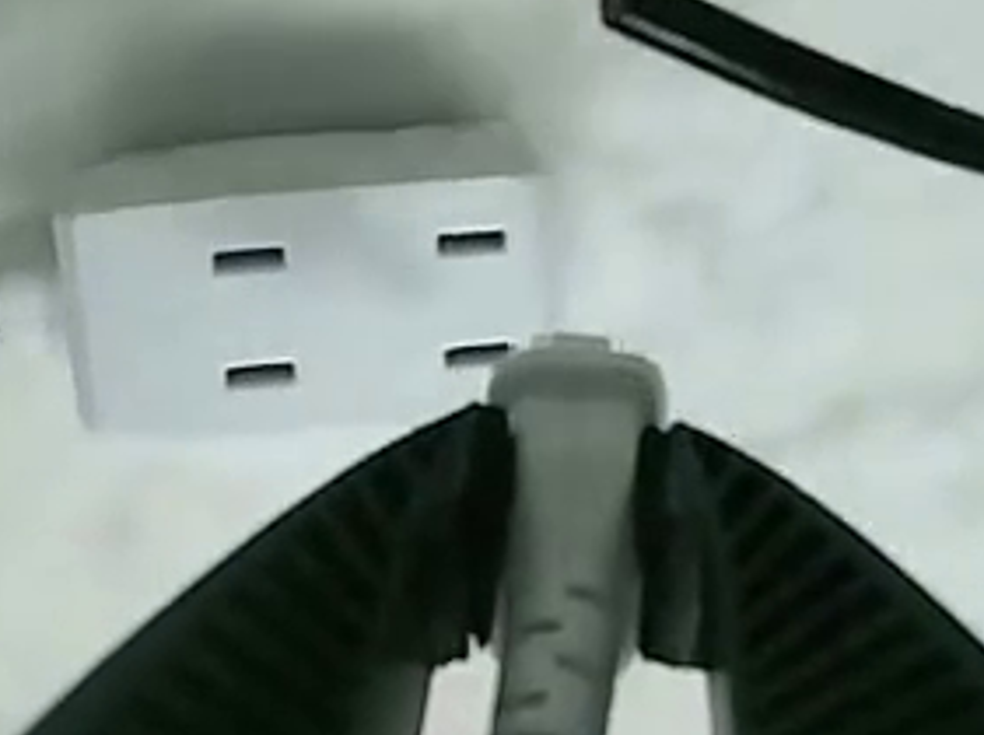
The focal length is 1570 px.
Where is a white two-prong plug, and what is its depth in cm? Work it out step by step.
Location: (569, 446)
Endpoints: (502, 588), (638, 590)
Apparent span = sqrt((638 - 502)^2 + (590 - 588)^2) = 136 px
Real span ≈ 1.1 cm
Depth = focal length * real span / apparent span = 1570 * 1.1 / 136 = 12.7 cm
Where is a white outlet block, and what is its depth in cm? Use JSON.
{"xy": [288, 309], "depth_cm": 15.7}
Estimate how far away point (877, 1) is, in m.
0.18
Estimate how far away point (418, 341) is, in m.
0.16
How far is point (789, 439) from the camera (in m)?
0.20
